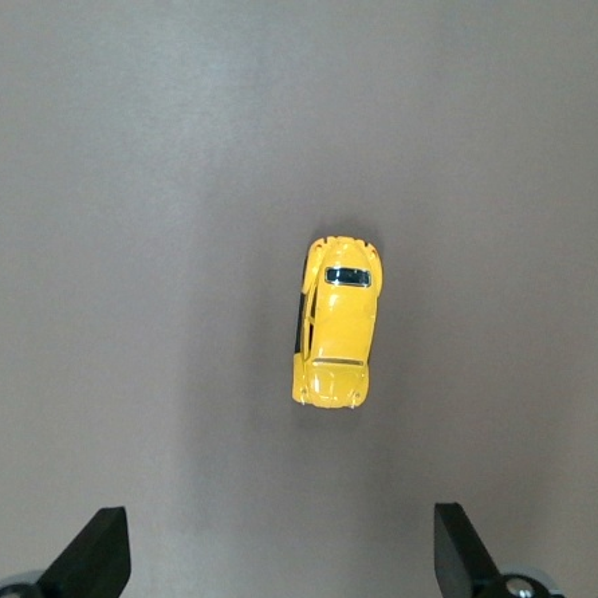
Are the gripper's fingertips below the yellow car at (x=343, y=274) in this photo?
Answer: Yes.
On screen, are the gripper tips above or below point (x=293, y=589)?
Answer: Above.
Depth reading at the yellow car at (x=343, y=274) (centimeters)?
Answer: 29.8 centimetres.
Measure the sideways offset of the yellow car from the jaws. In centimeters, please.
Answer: Right by 2.7 centimetres.
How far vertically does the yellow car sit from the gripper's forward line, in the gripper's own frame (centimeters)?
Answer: Up by 7.2 centimetres.
